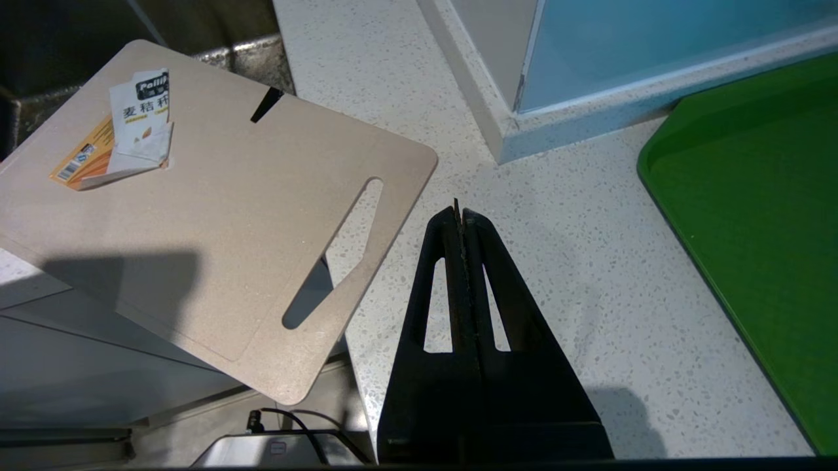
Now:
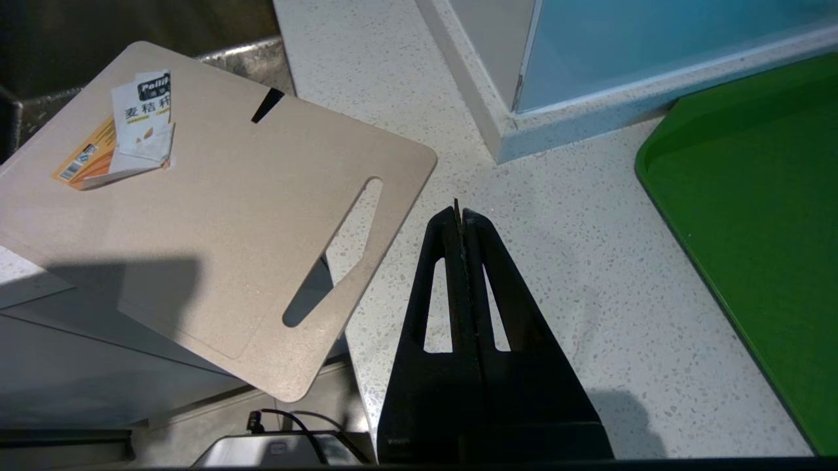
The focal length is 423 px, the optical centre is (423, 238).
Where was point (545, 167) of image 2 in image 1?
[547, 167]
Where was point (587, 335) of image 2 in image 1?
[589, 337]
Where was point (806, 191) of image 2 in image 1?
[810, 192]
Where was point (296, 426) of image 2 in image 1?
[295, 426]
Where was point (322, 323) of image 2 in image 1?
[322, 325]
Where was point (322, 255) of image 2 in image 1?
[322, 256]
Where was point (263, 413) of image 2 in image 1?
[263, 412]
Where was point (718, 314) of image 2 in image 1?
[721, 317]
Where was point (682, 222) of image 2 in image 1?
[685, 223]
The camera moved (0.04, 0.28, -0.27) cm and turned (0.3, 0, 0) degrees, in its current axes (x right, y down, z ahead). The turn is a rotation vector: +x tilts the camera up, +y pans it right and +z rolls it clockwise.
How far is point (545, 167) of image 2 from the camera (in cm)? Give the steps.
In image 1: (547, 167)
Lens distortion: small
Corrected for the turn = (547, 167) rotated by (-0.3, 0, 0) degrees = (547, 169)
Shift in x = 547 - 545 = 2 px, too small to triangulate
Depth by eye ≈ 37.8 cm
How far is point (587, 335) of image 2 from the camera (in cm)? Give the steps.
In image 1: (589, 337)
Lens distortion: small
Corrected for the turn = (589, 337) rotated by (-0.3, 0, 0) degrees = (589, 339)
Shift in y = 339 - 335 = 4 px, too small to triangulate
Depth by eye ≈ 31.1 cm
